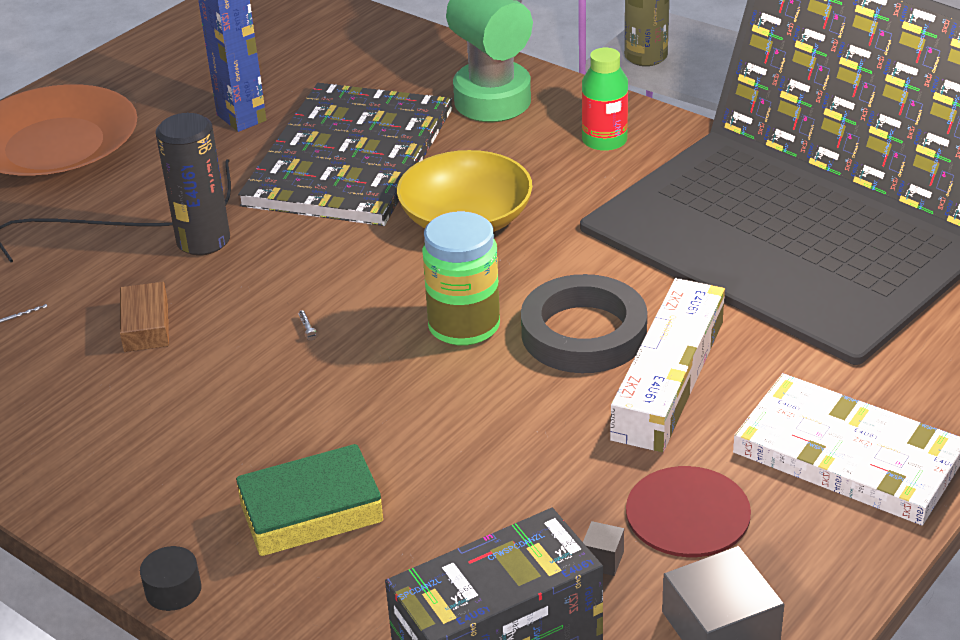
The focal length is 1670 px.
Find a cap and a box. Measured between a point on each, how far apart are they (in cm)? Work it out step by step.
Cap: pixel (170, 578), depth ~ 125.9 cm
Box: pixel (667, 365), depth ~ 140.7 cm
Offset in the image plane ~ 42.0 cm
Depth offset = 140.7 - 125.9 = 14.8 cm
Total distance = sqrt(offset in the image plane**2 + depth offset**2) = sqrt(42.0**2 + 14.8**2) = 44.5 cm
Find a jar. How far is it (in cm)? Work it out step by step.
Location: (461, 278)
Edges: (457, 212), (464, 345)
Size in the image = sqrt((464 - 457)**2 + (345 - 212)**2) = 133 px
Real size ~ 12.0 cm
Depth = focal length * real size / size in the image = 1670 * 12.0 / 133 = 150.7 cm
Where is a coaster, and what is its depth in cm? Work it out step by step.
Location: (688, 511)
Edges: (626, 511), (750, 511)
Size in the image = 750 - 626 = 124 px
Real size ~ 9.7 cm
Depth = focal length * real size / size in the image = 1670 * 9.7 / 124 = 130.6 cm
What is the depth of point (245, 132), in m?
1.80
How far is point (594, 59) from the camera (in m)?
1.70
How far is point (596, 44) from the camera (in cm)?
325.4
